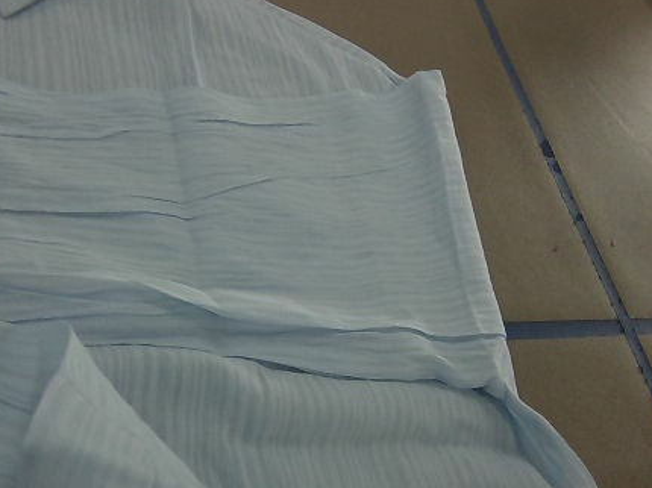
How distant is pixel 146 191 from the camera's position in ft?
0.991

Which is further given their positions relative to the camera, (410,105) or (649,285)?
(649,285)

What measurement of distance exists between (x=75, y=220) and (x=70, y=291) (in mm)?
35

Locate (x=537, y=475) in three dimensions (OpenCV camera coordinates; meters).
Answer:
(0.095, 0.104, 0.315)

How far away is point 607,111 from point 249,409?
0.409m

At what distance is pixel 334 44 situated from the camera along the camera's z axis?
1.391 feet

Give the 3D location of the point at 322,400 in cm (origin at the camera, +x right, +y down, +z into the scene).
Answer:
(-0.2, 6.4, 28.5)

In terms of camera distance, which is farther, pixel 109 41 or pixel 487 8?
pixel 487 8

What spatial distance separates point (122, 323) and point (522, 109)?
336mm

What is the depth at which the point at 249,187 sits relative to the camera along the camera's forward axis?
33.0cm

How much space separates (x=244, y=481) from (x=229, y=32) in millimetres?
240

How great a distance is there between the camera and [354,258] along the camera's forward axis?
13.20 inches

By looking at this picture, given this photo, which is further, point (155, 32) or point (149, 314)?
point (155, 32)

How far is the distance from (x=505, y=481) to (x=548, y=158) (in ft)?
0.796

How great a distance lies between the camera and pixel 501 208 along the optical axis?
1.378 feet

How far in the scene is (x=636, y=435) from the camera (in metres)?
0.370

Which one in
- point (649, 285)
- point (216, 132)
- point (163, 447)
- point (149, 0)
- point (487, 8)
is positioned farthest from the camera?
point (487, 8)

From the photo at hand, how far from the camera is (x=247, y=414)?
266 mm

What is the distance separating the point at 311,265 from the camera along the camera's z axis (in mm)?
322

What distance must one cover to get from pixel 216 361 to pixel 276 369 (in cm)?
3.0

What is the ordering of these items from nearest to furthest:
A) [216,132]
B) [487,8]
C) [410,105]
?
1. [216,132]
2. [410,105]
3. [487,8]

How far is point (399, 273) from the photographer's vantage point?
0.342 m

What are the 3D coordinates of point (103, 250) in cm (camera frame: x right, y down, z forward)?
(-8.8, 0.3, 27.7)
